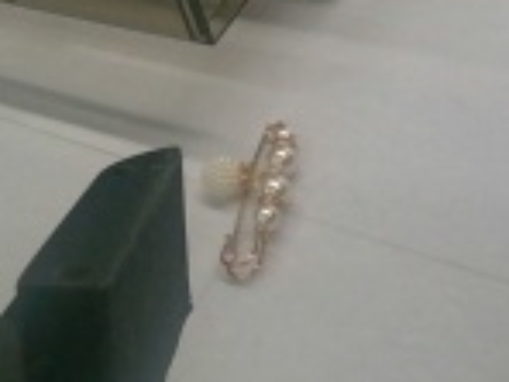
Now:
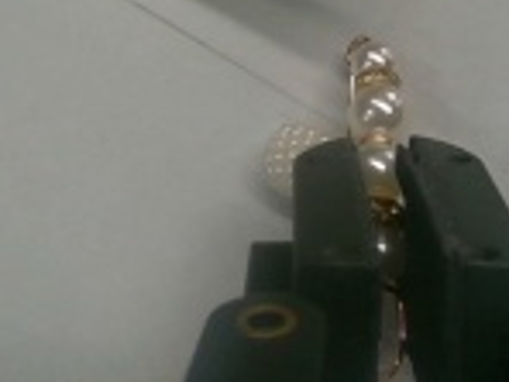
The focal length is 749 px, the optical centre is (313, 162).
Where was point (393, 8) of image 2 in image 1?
[245, 127]
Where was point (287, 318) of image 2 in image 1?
on the gripper
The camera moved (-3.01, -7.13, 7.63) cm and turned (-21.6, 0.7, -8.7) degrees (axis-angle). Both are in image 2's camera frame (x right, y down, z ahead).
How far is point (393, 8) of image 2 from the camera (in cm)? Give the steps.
Same point in image 1: (245, 127)
Lens distortion: small
With the camera's turn undone = (245, 127) rotated by (21.6, -0.7, 8.7) degrees = (258, -187)
Disparity in y = -187 - 8 = -195 px
Pixels from centre = -187 - 162 = -349 px
Depth = (focal length · move down - pixels from centre · move ahead) / disparity = (749 · (-7.13) - (-349) · 7.63) / (-195) = (-5340.37 - (-2662.87)) / (-195) = -2677.5 / (-195) = 13.7 cm
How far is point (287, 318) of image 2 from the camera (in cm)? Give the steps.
Same point in image 1: it moves with the camera, so can't triangulate
Depth ≈ 7.0 cm
